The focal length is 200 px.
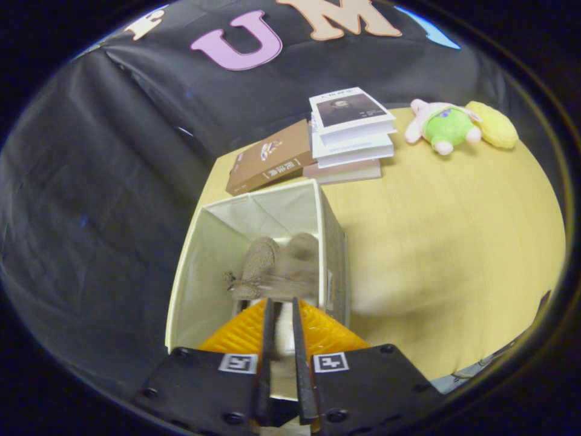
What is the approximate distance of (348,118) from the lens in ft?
1.193

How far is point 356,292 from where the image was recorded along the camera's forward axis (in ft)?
0.918

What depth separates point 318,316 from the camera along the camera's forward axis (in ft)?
0.360

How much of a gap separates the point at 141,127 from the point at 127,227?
466mm

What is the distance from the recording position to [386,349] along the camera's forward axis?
0.199ft

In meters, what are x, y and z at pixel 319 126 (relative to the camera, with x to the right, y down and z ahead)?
(0.063, -0.226, 0.385)

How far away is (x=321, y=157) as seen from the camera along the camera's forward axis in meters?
0.388

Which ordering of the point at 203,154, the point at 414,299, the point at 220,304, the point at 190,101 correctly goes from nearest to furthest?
the point at 414,299
the point at 220,304
the point at 190,101
the point at 203,154

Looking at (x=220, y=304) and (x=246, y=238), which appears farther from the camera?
(x=246, y=238)

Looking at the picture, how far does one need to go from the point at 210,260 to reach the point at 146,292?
497 mm

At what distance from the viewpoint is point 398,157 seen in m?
0.389

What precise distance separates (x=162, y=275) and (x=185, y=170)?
0.507 meters

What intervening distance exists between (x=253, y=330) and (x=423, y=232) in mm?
315

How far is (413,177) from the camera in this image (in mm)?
347

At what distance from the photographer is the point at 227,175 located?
26.05 inches

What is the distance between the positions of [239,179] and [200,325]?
0.402 meters

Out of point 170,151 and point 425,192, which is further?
point 170,151

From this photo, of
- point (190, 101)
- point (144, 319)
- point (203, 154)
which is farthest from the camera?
point (203, 154)

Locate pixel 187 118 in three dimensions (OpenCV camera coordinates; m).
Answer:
(-0.459, -0.526, 0.707)

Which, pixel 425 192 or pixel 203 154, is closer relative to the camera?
pixel 425 192

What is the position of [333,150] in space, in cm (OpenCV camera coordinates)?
(8.7, -15.5, 36.9)

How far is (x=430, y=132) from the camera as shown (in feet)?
1.049

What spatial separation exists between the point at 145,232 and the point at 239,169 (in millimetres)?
431
